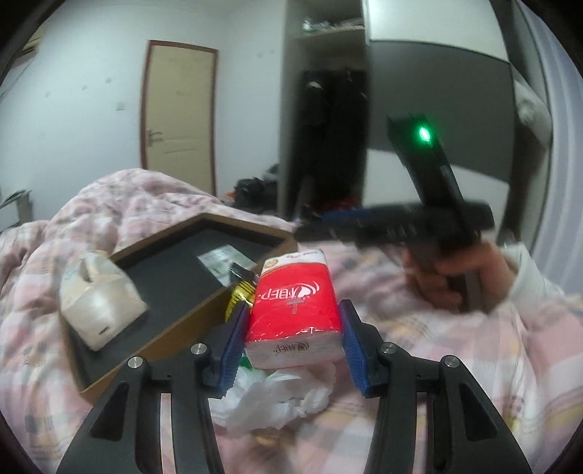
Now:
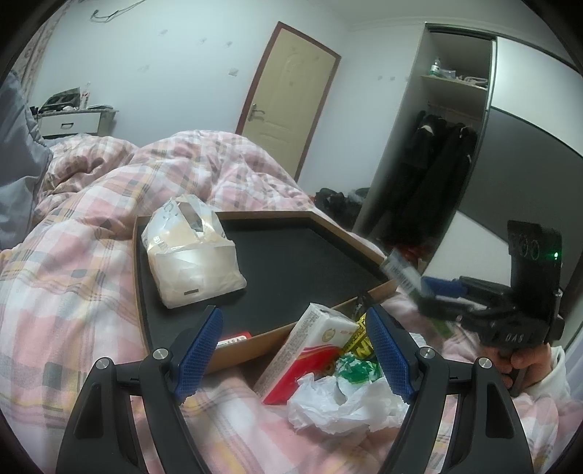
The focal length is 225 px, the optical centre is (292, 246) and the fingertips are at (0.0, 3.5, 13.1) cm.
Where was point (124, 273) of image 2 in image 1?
[59, 336]
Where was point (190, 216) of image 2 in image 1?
[80, 270]
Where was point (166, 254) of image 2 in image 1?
[70, 307]
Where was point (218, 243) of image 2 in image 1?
[105, 281]
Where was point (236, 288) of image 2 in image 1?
[140, 312]
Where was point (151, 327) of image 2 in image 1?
[88, 370]
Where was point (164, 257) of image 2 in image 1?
[70, 311]
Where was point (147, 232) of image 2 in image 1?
[60, 296]
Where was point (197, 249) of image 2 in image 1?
[92, 292]
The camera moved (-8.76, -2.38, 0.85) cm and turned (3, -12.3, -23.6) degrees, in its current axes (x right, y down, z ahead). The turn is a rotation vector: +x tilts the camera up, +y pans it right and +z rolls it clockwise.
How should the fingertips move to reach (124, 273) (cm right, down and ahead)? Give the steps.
In image 1: (59, 336)
Lens distortion: too large to triangulate
Depth ≈ 17.3 cm
Right of the camera ≈ -16.5 cm
Down from the camera ≈ 2.6 cm
From the fingertips = (right, down, depth) - fingertips = (-16.5, 2.6, 17.3) - (0.0, 3.5, 13.1) = (-16.5, -0.9, 4.2) cm
If I closed now, would that point be between the fingertips? no
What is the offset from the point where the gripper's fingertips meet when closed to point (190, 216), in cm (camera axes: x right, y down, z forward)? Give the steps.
In image 1: (80, 270)
Lens distortion: too large to triangulate
Depth ≈ 20.1 cm
Right of the camera ≈ -10.0 cm
Down from the camera ≈ -2.9 cm
From the fingertips = (right, down, depth) - fingertips = (-10.0, -2.9, 20.1) - (0.0, 3.5, 13.1) = (-10.0, -6.4, 7.0) cm
If I closed now, would that point be between the fingertips? no
